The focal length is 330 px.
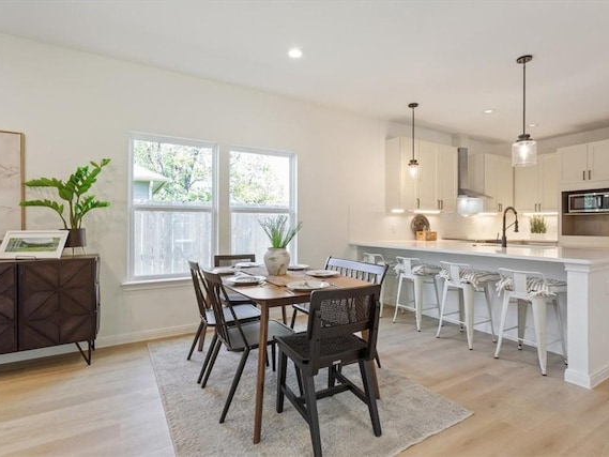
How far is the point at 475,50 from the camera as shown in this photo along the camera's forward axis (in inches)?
116

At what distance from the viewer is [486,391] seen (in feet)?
7.64

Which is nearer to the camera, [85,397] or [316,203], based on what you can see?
[85,397]

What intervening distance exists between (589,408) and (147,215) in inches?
160

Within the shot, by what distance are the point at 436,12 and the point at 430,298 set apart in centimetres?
313

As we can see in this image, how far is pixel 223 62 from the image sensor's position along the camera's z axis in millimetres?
3362

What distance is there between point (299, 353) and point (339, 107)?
12.0ft

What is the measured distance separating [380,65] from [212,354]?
308 centimetres

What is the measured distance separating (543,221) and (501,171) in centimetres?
132

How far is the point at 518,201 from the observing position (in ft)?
20.4

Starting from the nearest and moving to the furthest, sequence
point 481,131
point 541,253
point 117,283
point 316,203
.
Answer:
point 541,253
point 117,283
point 316,203
point 481,131

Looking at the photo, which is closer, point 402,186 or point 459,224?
point 402,186

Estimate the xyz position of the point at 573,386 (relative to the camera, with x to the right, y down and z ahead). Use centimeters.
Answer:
(199, 117, 236)

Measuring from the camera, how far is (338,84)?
378 cm

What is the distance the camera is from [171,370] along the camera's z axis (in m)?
2.76

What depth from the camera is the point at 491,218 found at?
6.51 m

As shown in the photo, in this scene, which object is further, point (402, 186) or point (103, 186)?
point (402, 186)

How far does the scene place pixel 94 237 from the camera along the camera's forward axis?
331 centimetres

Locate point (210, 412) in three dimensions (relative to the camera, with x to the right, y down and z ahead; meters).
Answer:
(-0.60, 1.17, 2.14)

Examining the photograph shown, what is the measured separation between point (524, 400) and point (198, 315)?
10.3 ft

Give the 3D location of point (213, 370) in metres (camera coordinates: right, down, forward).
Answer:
(-0.74, 1.17, 2.77)

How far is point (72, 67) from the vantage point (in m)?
3.19

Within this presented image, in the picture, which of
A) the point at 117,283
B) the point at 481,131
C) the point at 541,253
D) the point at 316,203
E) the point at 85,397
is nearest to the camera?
the point at 85,397
